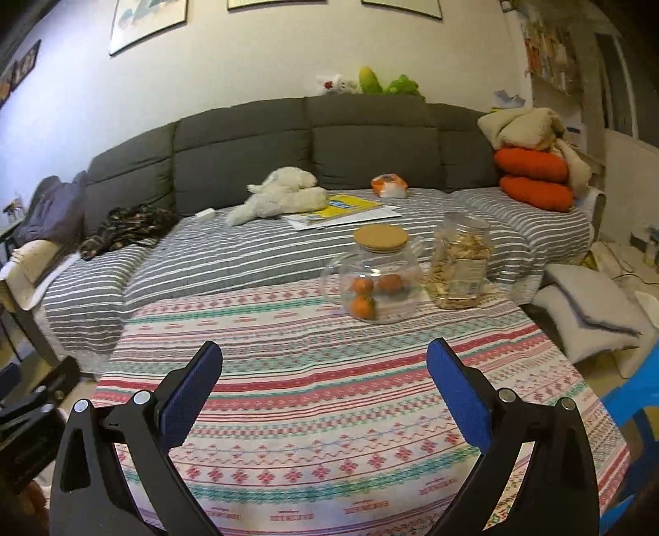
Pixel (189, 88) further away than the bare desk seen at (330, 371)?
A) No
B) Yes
B
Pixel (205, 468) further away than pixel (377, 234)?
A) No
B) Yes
A
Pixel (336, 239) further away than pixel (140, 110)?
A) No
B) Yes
A
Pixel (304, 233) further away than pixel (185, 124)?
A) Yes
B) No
B
